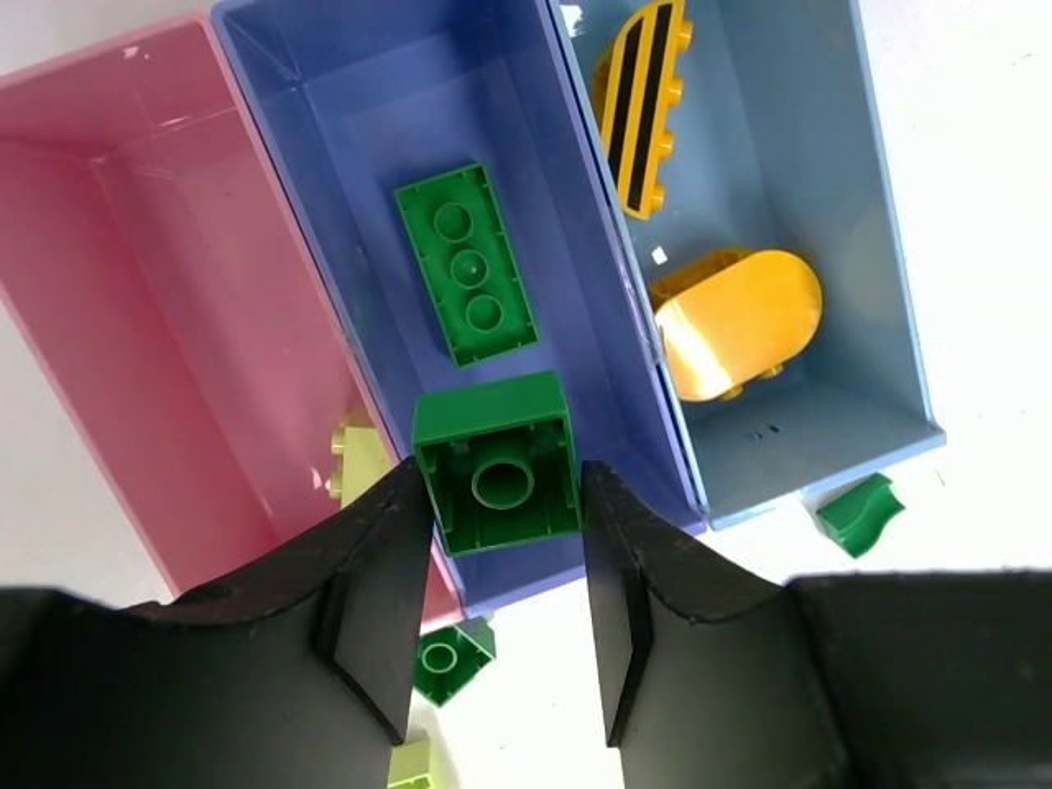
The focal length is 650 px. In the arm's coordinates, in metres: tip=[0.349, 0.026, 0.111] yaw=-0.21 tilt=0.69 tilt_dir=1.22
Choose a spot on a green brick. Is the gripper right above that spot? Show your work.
Green brick: at (451, 214)
Going straight down, the gripper lands at: (505, 473)
Gap right in the image ≈ -0.011 m
Gap up in the image ≈ 0.064 m
Image right, in the arm's axes = (cos(yaw), sin(yaw)) = (cos(-0.21), sin(-0.21)) = (0.978, -0.208)
Image up, in the arm's axes = (-sin(yaw), cos(yaw)) = (0.208, 0.978)
Move = gap right * image right + gap up * image up = -0.011 * (0.978, -0.208) + 0.064 * (0.208, 0.978) = (0.003, 0.065) m
New position = tip + move = (0.349, 0.026) + (0.003, 0.065) = (0.352, 0.091) m
Length of the move = sqrt(0.003^2 + 0.065^2) = 0.065 m
Lined up (within 0.02 m)? 0.065 >= 0.02, so no
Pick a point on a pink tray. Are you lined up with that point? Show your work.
Pink tray: at (166, 296)
Going straight down, the gripper lands at: (505, 473)
Gap right in the image ≈ -0.109 m
Gap up in the image ≈ 0.038 m
Image right, in the arm's axes = (cos(yaw), sin(yaw)) = (cos(-0.21), sin(-0.21)) = (0.978, -0.208)
Image up, in the arm's axes = (-sin(yaw), cos(yaw)) = (0.208, 0.978)
Move = gap right * image right + gap up * image up = -0.109 * (0.978, -0.208) + 0.038 * (0.208, 0.978) = (-0.099, 0.060) m
New position = tip + move = (0.349, 0.026) + (-0.099, 0.060) = (0.250, 0.086) m
Length of the move = sqrt((-0.099)^2 + 0.060^2) = 0.116 m
Lined up (within 0.02 m)? 0.116 >= 0.02, so no
